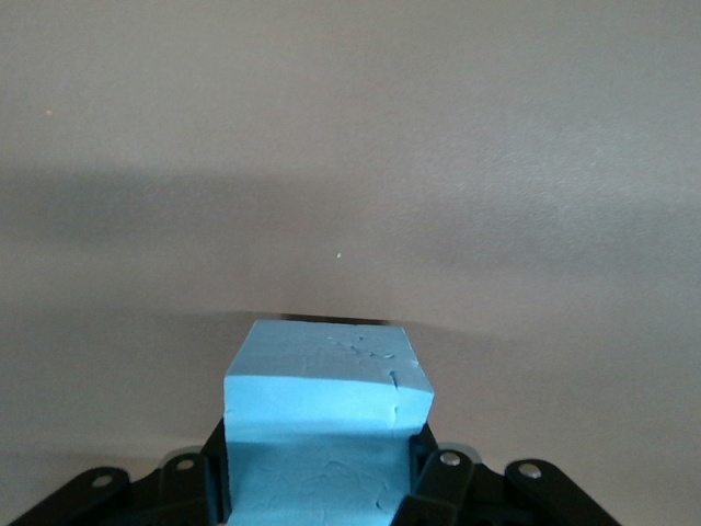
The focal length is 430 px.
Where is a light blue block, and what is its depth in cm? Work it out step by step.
Location: (326, 400)
Opposite edges: (225, 423), (423, 423)
Size in the image = 423 - 225 = 198 px
Real size ≈ 5.9 cm
Distance = focal length · real size / size in the image = 430 · 5.9 / 198 = 12.8 cm
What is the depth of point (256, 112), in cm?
17.8
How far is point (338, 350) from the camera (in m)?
0.146
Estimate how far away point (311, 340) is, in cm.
15.2
